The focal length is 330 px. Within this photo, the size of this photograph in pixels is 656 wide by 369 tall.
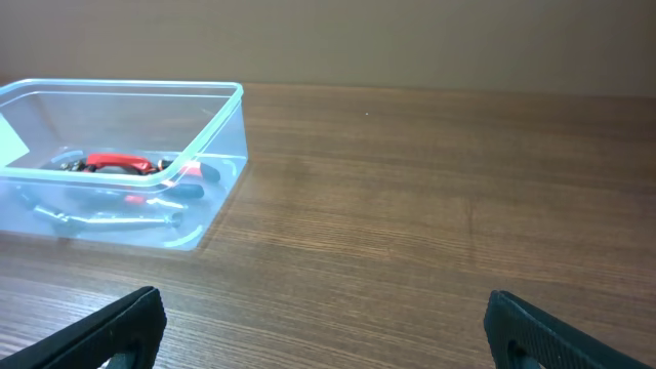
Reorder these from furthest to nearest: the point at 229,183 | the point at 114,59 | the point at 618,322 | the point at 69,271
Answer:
the point at 114,59 > the point at 229,183 > the point at 69,271 > the point at 618,322

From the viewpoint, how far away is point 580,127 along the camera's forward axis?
0.465 meters

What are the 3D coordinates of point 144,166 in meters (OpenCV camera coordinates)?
(-0.217, -0.020, 0.397)

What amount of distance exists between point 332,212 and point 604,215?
275 mm

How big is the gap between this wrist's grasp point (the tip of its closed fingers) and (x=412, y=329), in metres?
0.186

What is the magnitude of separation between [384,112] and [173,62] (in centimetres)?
43.9

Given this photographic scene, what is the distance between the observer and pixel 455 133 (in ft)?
1.528

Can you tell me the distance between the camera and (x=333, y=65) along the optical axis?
0.601 meters

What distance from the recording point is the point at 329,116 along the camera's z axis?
524 mm

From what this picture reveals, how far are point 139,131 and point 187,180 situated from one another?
21.0 centimetres

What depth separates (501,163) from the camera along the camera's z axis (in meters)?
0.407

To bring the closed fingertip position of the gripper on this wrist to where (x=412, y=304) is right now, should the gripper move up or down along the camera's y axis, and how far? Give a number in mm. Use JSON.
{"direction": "down", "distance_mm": 63}

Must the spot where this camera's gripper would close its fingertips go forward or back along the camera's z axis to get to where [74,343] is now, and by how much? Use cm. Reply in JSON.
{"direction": "back", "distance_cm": 3.2}

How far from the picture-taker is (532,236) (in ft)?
1.037

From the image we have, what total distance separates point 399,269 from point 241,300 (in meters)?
0.138

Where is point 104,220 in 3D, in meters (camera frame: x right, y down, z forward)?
(-0.217, 0.037, 0.325)

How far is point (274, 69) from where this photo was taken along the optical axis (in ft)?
2.057

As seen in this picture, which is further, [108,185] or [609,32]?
[609,32]

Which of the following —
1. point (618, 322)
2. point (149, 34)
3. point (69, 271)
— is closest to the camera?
point (618, 322)

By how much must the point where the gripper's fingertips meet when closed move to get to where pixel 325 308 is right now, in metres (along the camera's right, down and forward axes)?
(0.001, 0.066, 0.174)

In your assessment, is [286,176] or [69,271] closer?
[69,271]

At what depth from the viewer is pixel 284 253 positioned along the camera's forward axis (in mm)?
313

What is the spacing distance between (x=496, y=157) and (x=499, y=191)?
6.8cm

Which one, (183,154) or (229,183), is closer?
(183,154)

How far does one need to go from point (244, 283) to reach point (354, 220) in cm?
12.3

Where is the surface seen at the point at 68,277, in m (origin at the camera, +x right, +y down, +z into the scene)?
(-0.237, 0.087, 0.303)

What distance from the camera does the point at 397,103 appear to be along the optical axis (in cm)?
54.8
